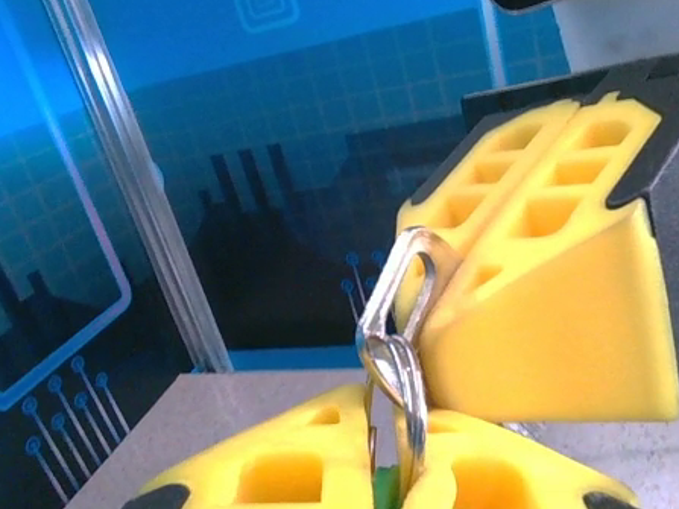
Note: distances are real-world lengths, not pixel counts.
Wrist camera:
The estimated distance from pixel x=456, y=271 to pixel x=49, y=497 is 0.740 meters.
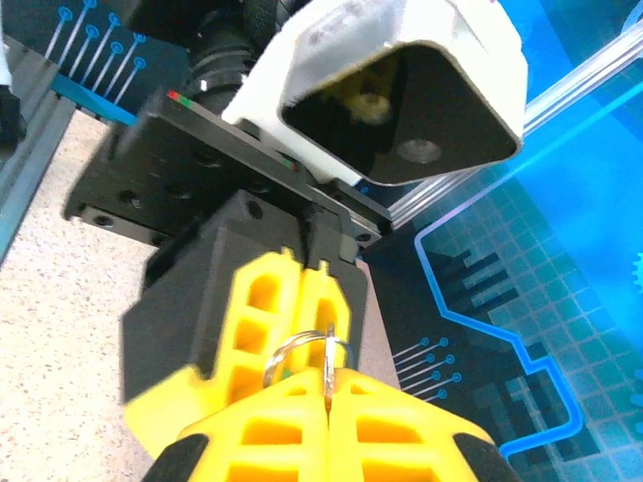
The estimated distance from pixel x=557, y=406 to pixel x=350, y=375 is 0.682 meters.
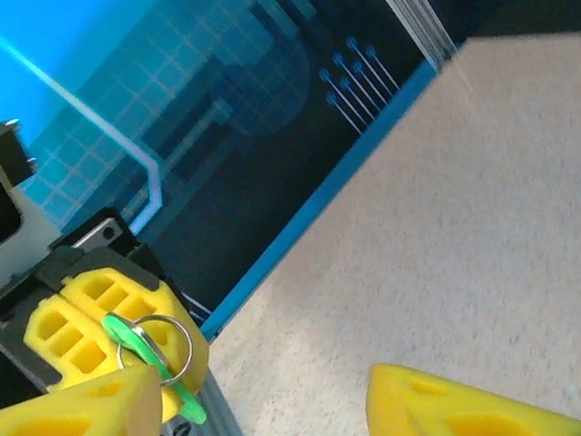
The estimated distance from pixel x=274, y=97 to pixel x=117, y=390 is 0.753 meters.
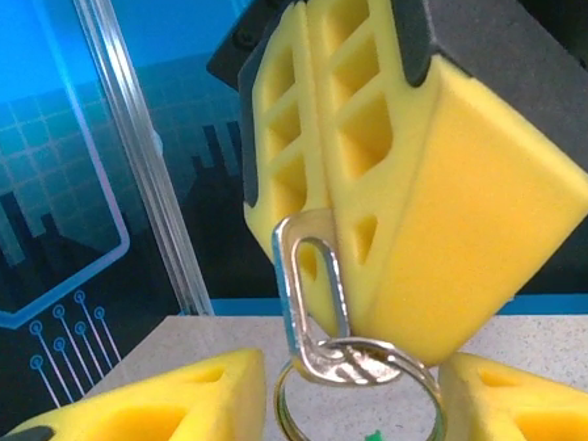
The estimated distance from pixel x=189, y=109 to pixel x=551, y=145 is 0.769 meters.
